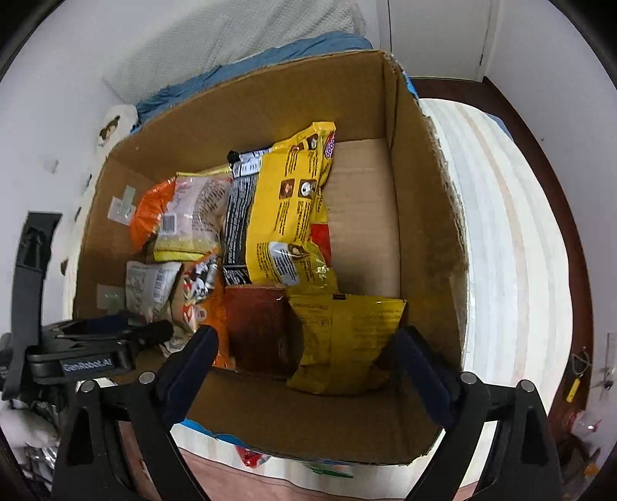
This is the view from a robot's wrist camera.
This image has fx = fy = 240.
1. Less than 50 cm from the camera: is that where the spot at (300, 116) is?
Yes
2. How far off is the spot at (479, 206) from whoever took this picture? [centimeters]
The camera is 18.8 cm from the spot at (479, 206).
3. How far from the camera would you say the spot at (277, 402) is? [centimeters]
Around 15.7 cm.
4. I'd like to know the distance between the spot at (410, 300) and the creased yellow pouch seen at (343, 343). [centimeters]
Best guess: 6.0 cm.
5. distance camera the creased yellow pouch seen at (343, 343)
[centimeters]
Somewhere near 17.3 cm.
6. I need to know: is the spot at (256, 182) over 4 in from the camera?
Yes
